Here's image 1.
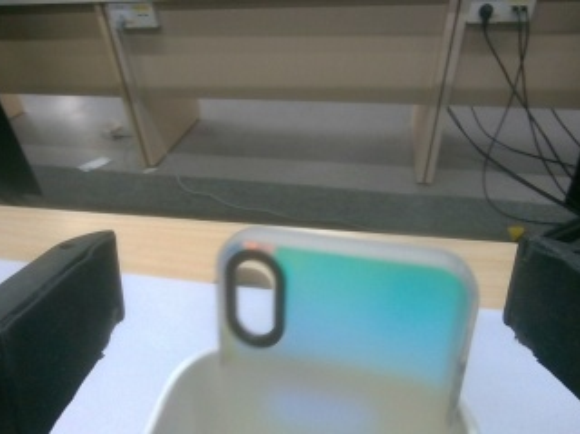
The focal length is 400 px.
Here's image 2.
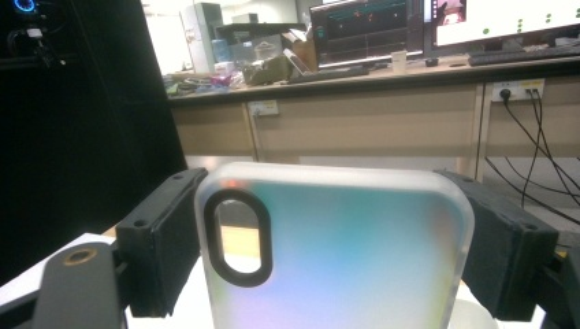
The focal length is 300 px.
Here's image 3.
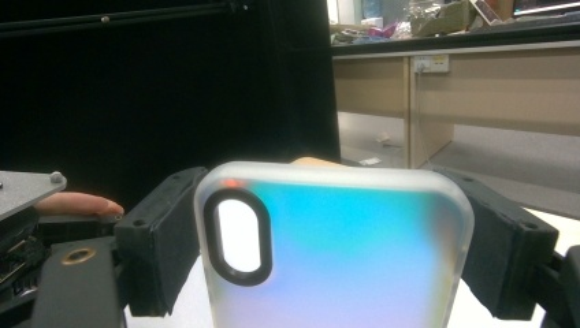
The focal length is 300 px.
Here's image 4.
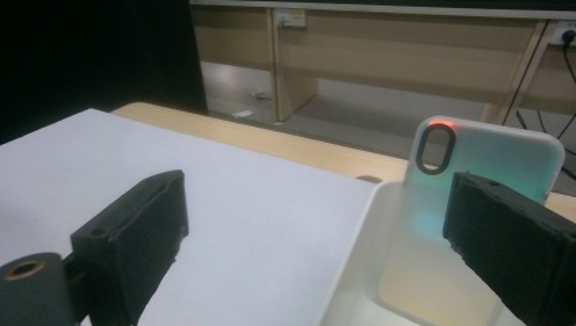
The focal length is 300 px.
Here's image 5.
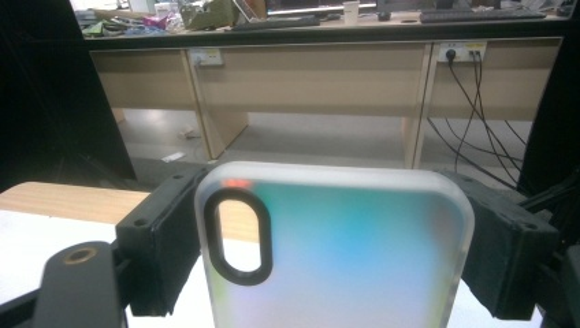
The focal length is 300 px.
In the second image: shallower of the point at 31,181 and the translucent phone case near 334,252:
The translucent phone case near 334,252
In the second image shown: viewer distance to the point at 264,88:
1.56 metres
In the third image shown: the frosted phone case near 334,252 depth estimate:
0.08 metres
